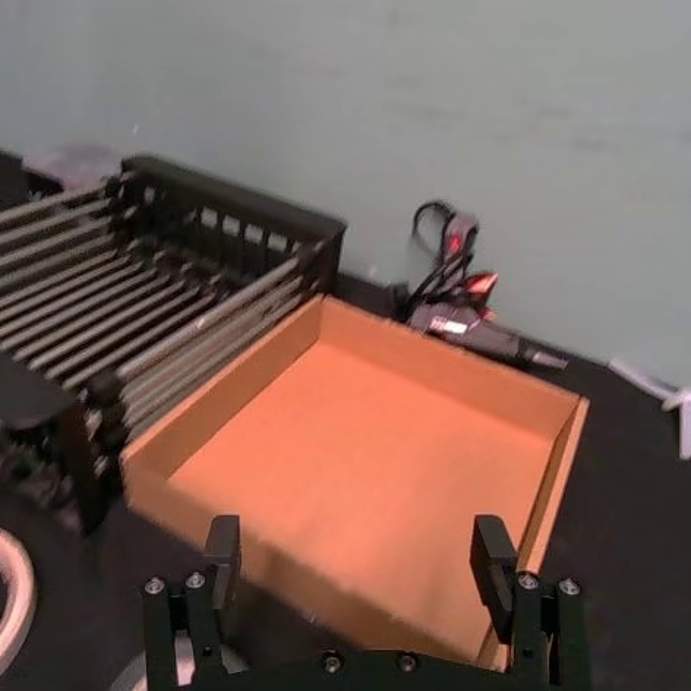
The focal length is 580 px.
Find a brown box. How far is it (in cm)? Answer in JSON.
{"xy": [355, 438], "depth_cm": 37.2}
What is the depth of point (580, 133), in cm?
39.8
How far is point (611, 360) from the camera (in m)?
0.469
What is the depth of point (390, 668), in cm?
12.2
